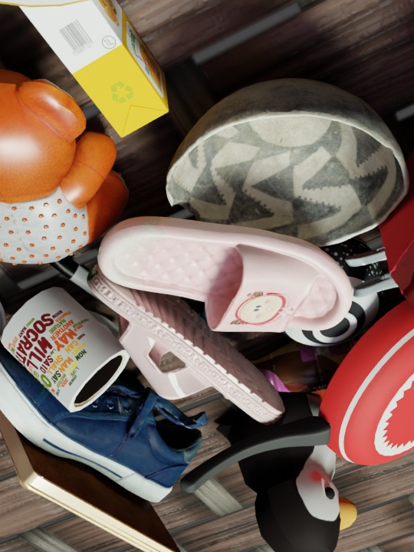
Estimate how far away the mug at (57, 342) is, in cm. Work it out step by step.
Edge pixels: (23, 305), (108, 388)
Physical span across the line of sight: about 11.1 cm
Span in the image = sqrt((108 - 23)^2 + (388 - 305)^2) = 119 px
Focal length: about 700 px
Depth = focal length * physical span / span in the image = 700 * 11.1 / 119 = 65.3 cm
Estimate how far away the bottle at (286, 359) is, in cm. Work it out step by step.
Edge pixels: (225, 335), (362, 334)
Physical span across the line of sight: about 14.5 cm
Span in the image = sqrt((362 - 225)^2 + (335 - 334)^2) = 137 px
Depth = focal length * physical span / span in the image = 700 * 14.5 / 137 = 74.1 cm
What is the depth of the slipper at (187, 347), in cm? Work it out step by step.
Edge pixels: (97, 271), (279, 418)
Physical span across the line of sight: about 22.0 cm
Span in the image = sqrt((279 - 97)^2 + (418 - 271)^2) = 234 px
Depth = focal length * physical span / span in the image = 700 * 22.0 / 234 = 65.8 cm
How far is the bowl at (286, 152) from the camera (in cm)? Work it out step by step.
Edge pixels: (166, 173), (409, 173)
Physical span across the line of sight: about 18.6 cm
Span in the image = 409 - 166 = 243 px
Depth = focal length * physical span / span in the image = 700 * 18.6 / 243 = 53.6 cm
